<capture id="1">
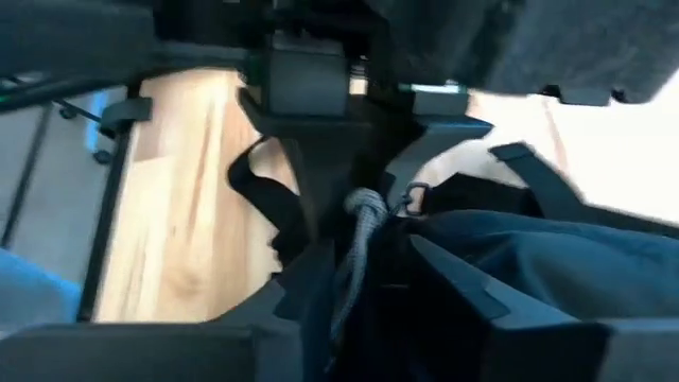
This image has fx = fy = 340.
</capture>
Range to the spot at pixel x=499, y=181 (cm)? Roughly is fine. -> 20 cm
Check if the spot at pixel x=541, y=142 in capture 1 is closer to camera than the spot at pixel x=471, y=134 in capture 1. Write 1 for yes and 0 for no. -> 0
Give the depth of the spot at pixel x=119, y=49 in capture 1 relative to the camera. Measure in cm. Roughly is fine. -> 7 cm
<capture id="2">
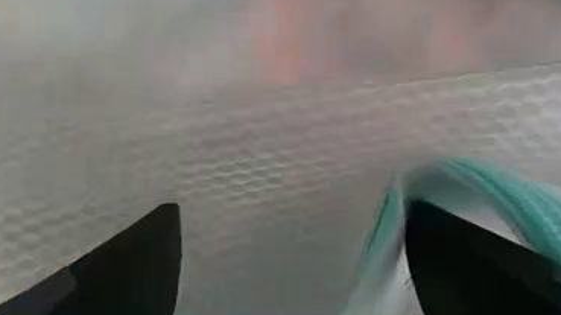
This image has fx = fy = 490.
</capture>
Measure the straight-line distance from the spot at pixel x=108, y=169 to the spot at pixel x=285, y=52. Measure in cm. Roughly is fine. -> 8 cm
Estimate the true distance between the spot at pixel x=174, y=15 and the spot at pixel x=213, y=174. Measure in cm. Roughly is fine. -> 7 cm
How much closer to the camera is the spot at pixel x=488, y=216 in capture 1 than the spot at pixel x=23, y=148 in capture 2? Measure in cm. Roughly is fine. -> 5 cm
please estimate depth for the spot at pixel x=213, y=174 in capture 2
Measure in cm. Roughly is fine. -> 18 cm
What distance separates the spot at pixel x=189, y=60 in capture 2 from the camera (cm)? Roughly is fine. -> 19 cm
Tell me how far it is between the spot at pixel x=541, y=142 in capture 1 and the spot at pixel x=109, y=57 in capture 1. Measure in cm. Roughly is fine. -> 25 cm
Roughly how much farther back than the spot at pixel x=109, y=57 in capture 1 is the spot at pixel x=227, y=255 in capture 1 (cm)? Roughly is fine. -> 19 cm
